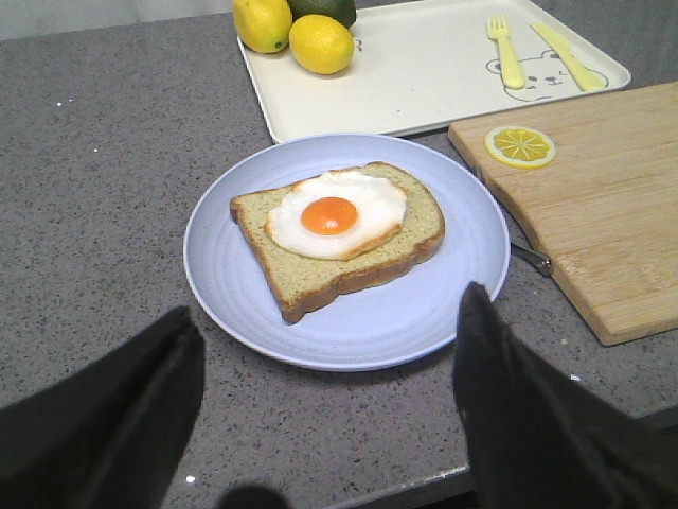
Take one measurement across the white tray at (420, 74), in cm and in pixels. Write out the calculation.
Physical span: about 37.9 cm
Opposite edges: (259, 98), (574, 32)
Span in the image = sqrt((574 - 259)^2 + (98 - 32)^2) = 322 px
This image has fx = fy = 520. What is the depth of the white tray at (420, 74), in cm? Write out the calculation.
Distance = focal length * physical span / span in the image = 520 * 37.9 / 322 = 61.2 cm
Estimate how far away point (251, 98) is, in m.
0.55
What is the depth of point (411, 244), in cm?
36.3
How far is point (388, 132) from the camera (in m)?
0.49
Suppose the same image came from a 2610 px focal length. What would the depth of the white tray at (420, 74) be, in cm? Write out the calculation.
Distance = focal length * physical span / span in the image = 2610 * 37.9 / 322 = 307.2 cm
